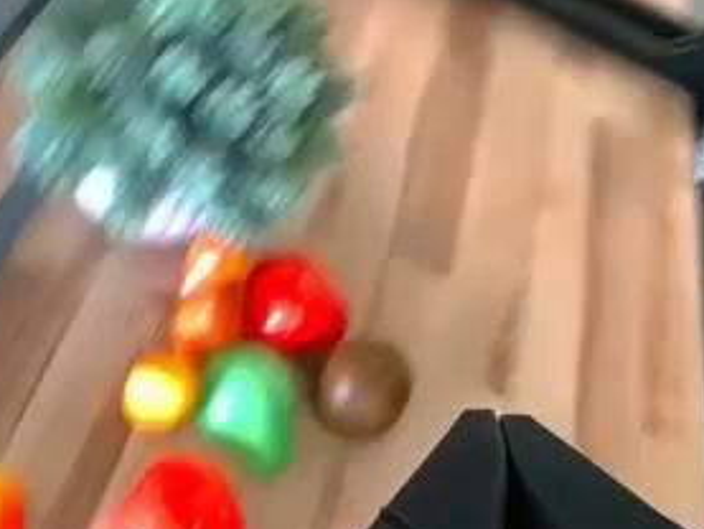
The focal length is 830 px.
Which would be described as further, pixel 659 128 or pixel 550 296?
pixel 659 128

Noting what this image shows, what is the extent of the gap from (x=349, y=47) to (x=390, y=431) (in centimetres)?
28.1

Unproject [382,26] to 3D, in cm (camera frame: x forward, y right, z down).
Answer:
(59.7, 2.3, -16.8)

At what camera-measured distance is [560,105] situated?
619 mm

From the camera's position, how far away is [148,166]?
0.34 metres

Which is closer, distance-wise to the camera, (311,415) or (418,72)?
(311,415)

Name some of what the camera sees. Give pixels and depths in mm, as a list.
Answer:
- fruit [252, 405]: 370 mm

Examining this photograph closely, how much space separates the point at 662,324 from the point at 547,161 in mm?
139

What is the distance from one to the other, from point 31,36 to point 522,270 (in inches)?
11.85

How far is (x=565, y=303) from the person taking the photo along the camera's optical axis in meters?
0.50

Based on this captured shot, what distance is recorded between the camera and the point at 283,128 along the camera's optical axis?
1.101 ft

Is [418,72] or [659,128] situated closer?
[418,72]

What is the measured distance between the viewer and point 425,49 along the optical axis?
0.60 meters

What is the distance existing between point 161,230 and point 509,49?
354mm

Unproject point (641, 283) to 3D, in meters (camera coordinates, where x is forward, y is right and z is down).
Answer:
(0.536, 0.194, 0.013)

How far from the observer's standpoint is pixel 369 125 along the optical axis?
20.93 inches

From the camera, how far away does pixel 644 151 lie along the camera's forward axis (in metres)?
0.62

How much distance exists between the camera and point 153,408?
358mm
